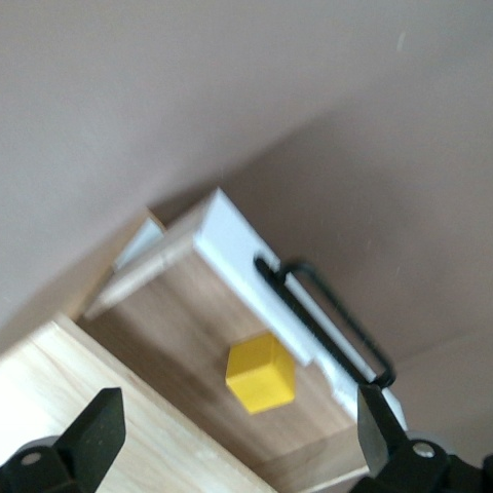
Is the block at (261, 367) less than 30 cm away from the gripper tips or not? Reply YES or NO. YES
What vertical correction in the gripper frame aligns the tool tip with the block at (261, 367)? down 8.0 cm
